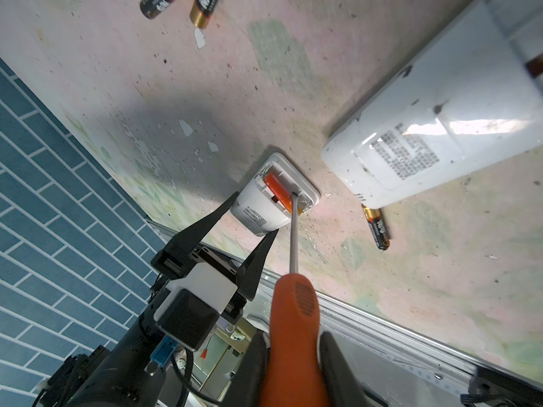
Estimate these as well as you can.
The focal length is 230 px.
[INFO] closer one (pixel (333, 197), pixel (198, 155)): pixel (333, 197)
[INFO] pixel (428, 48) camera depth: 84 mm
[INFO] spatial distance pixel (154, 372) to pixel (333, 197): 190 mm
[INFO] less depth (pixel (109, 224) vs pixel (374, 174)): pixel (374, 174)
[INFO] depth at pixel (71, 293): 644 mm
[INFO] pixel (71, 293) distance from pixel (198, 155): 641 mm
